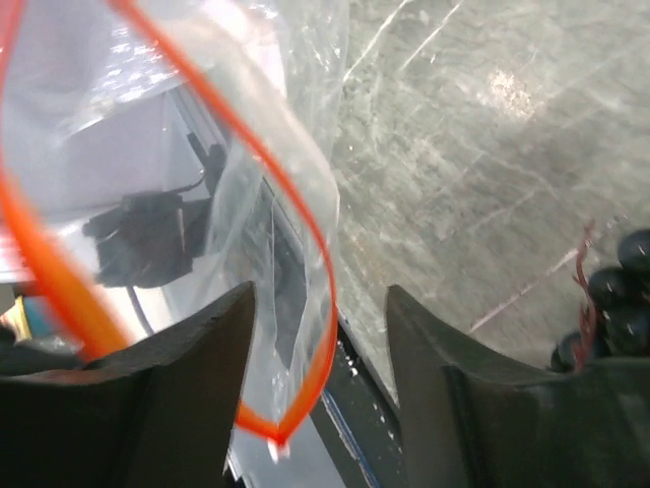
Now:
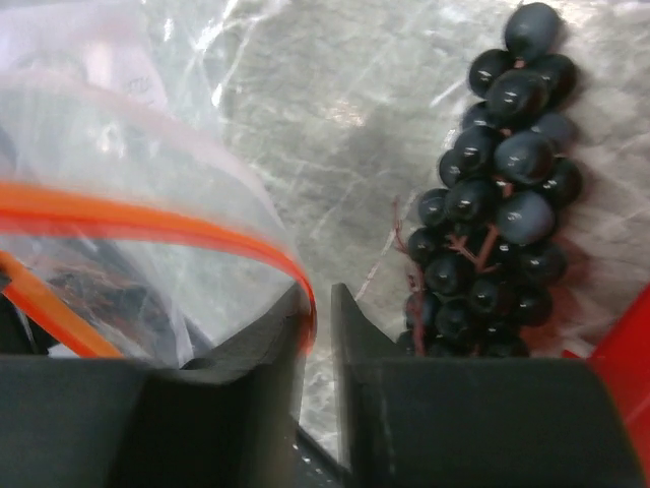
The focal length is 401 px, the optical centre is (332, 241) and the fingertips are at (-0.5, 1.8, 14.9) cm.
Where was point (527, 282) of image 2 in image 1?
out of view
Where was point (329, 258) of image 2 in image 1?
[480, 259]
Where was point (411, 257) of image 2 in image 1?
[589, 292]
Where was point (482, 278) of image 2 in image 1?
out of view
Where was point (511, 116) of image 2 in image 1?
out of view
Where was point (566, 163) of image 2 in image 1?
out of view
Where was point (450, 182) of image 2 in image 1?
out of view
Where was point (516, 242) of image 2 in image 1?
out of view
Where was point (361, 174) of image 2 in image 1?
[550, 182]
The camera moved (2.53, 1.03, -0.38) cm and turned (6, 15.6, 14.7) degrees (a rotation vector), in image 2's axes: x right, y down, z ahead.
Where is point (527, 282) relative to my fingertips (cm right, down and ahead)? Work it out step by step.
Same point in image 1: out of view, so can't triangulate
Depth by eye ≈ 15.1 cm
Right of the camera = (x - centre x) · depth / focal length = (527 - 332) · 15.1 / 401 = 7.3 cm
Down from the camera = (y - centre y) · depth / focal length = (282 - 241) · 15.1 / 401 = 1.5 cm
Offset = (right, down, depth) - fingertips = (7.3, 1.5, 15.1) - (-0.5, 1.8, 14.9) = (7.8, -0.3, 0.2) cm
Is that point where the fingertips would close? no
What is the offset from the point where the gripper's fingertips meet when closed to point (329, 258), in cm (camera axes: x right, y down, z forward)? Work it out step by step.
Same point in image 1: (480, 259)
Lens distortion: small
Without the rotation = (480, 259) rotated by (-6, -15.6, -14.7) degrees = (371, 276)
Parallax in x = 371 - 329 = 42 px
Pixels from centre = 371 - 332 = 39 px
Depth = (focal length · move right - pixels from centre · move ahead) / parallax = (401 · 2.53 - 39 · (-0.38)) / 42 = (1014.53 - (-14.82)) / 42 = 1029.35 / 42 = 24.5 cm
Right of the camera = (x - centre x) · depth / focal length = (329 - 332) · 24.5 / 401 = -0.2 cm
Down from the camera = (y - centre y) · depth / focal length = (258 - 241) · 24.5 / 401 = 1.0 cm
Offset = (right, down, depth) - fingertips = (-0.2, 1.0, 24.5) - (-0.5, 1.8, 14.9) = (0.3, -0.8, 9.6) cm
Is that point where the fingertips would close? no
